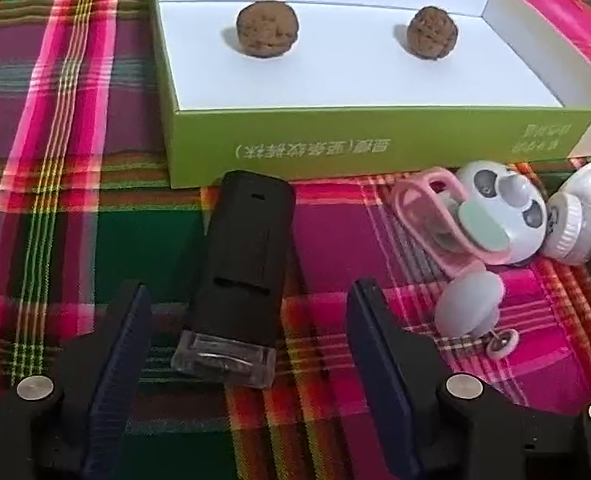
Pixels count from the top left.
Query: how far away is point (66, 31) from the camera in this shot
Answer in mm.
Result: about 223 mm
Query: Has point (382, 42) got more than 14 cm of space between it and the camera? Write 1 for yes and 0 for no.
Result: 1
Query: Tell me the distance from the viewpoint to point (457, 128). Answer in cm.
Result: about 18.7 cm
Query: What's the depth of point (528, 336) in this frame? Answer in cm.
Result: about 16.7 cm
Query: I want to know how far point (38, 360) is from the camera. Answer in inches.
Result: about 5.0 in
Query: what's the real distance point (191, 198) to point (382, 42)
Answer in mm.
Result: about 161 mm
